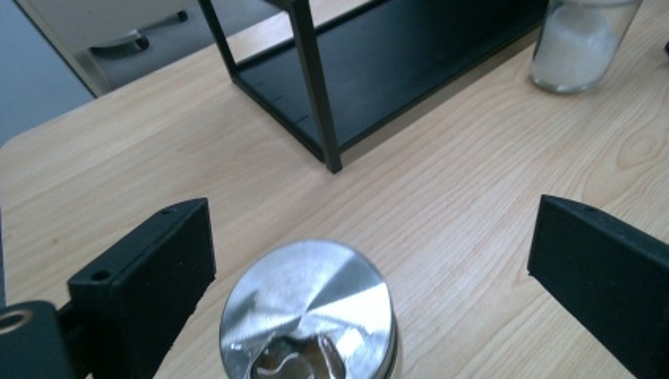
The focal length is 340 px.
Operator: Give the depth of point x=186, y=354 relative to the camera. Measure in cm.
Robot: 16.4
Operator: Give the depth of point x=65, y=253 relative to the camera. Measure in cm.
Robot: 22.1
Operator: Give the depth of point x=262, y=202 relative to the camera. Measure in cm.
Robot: 22.2
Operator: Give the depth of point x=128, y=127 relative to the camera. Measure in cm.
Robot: 30.9
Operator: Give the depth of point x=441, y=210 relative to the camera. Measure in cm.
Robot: 19.6
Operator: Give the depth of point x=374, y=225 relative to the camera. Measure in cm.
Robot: 19.7
